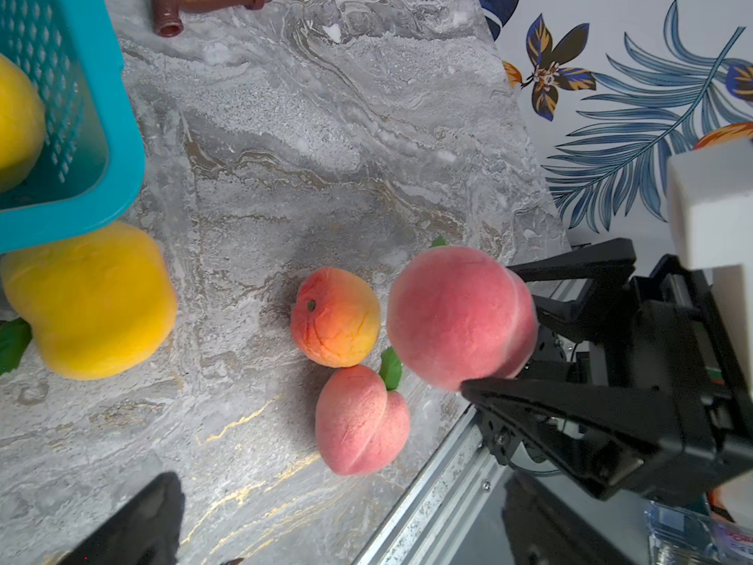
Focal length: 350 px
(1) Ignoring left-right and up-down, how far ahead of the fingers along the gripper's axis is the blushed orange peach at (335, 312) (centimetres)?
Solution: ~15.3 cm
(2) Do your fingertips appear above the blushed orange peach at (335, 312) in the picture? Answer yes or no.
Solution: no
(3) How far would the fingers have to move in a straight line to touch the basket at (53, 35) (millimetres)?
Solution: ~216 mm
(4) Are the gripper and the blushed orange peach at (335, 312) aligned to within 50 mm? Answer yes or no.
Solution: yes
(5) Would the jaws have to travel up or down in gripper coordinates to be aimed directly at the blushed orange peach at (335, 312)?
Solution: down
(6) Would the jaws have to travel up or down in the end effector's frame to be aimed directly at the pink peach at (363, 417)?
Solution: down
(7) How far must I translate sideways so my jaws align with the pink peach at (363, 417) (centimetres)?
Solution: right by 1.2 cm
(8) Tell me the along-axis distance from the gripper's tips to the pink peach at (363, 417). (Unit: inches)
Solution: ~4.8 in
